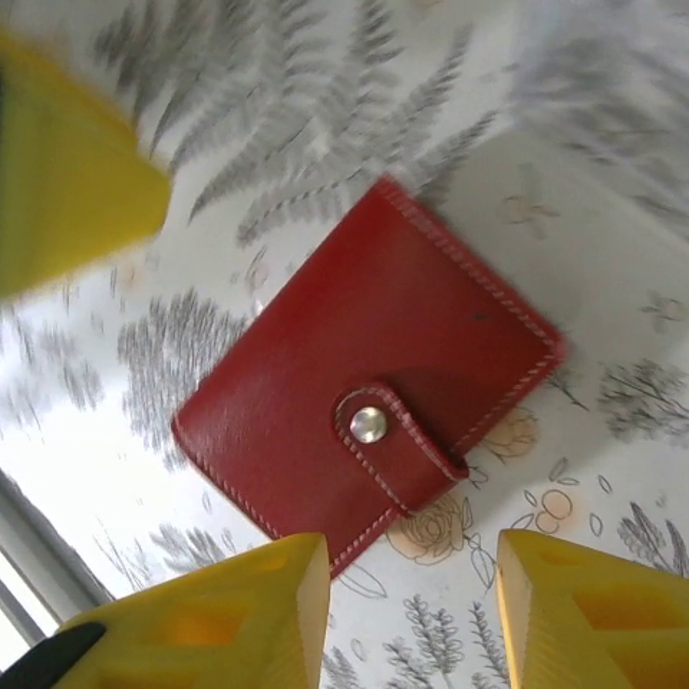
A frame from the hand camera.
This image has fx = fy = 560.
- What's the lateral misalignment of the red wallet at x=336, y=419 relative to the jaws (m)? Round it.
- Roughly 0.02 m to the left.
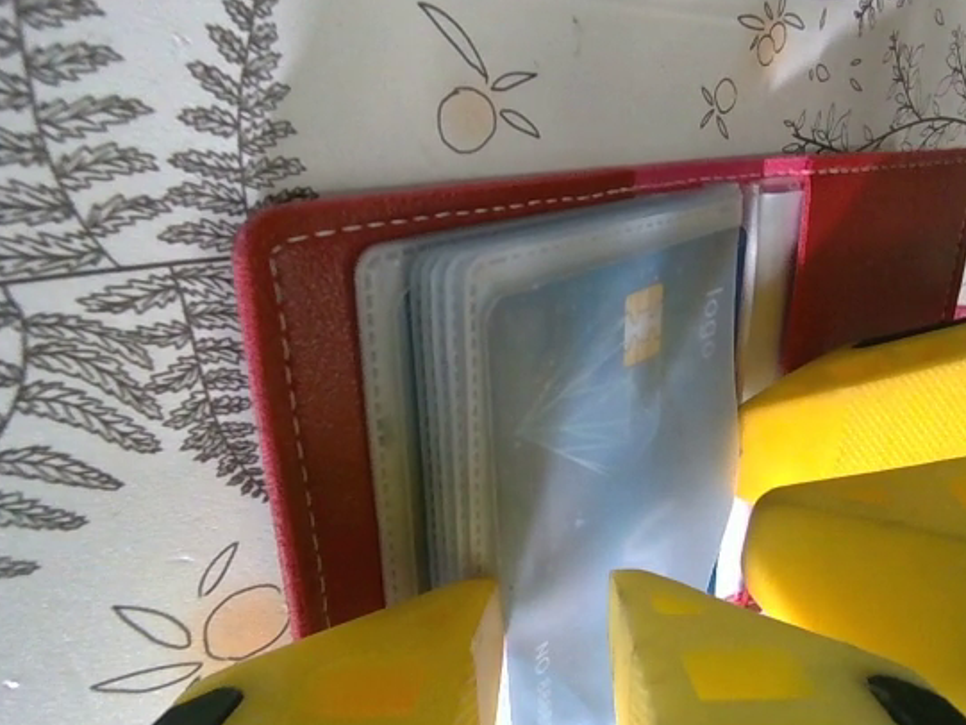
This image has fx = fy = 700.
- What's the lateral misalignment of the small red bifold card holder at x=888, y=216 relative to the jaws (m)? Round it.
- Roughly 0.08 m to the right.
